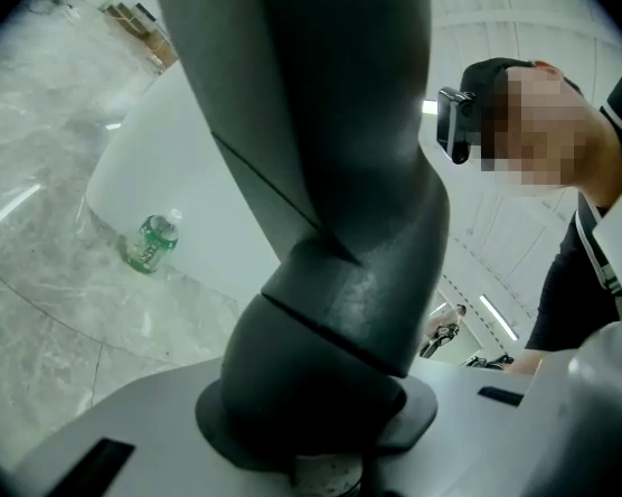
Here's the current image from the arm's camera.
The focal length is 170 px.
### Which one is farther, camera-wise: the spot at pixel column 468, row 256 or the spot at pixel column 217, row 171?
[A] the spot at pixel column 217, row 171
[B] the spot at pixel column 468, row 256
[B]

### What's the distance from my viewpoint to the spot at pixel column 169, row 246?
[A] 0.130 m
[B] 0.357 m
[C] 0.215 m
[B]

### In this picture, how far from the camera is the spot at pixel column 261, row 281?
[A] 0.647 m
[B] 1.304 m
[A]

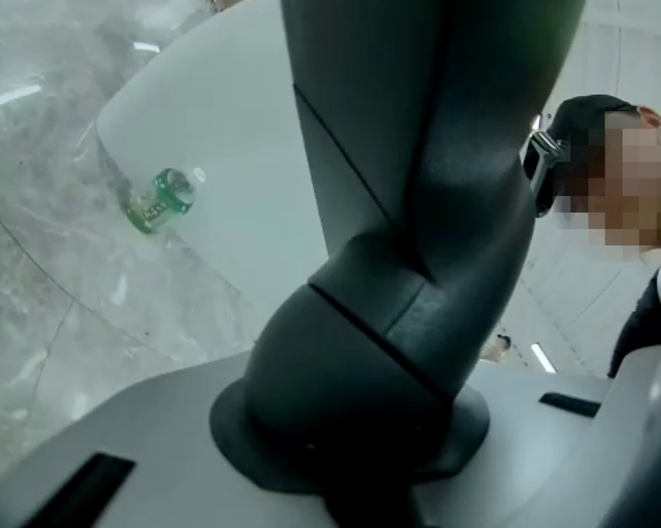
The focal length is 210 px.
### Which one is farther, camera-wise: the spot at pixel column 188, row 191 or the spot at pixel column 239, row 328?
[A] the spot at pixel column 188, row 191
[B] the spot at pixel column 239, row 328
[B]

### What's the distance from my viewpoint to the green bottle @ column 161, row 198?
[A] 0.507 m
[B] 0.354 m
[B]

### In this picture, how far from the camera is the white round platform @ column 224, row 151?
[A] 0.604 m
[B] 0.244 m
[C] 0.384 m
[C]

